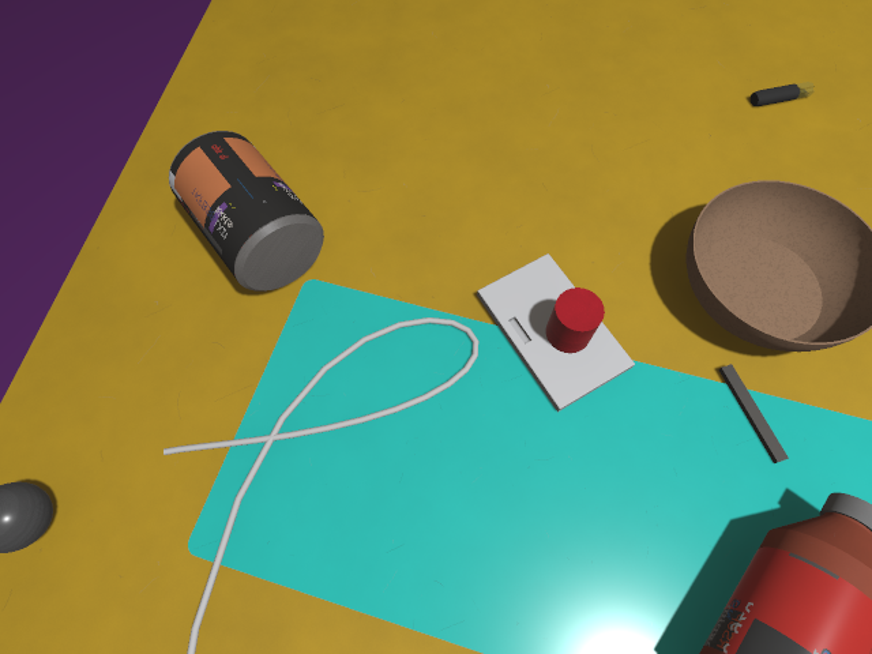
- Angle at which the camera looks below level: 65 deg
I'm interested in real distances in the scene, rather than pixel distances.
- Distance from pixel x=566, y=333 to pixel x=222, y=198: 25.8 centimetres
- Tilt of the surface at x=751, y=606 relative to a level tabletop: 66 deg
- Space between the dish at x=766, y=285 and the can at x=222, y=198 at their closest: 27.2 centimetres
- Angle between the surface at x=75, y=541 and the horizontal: 0 deg
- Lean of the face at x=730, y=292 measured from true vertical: 90 deg
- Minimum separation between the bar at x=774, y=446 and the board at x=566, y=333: 6.3 centimetres
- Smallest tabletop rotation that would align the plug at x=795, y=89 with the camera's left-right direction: 13 deg
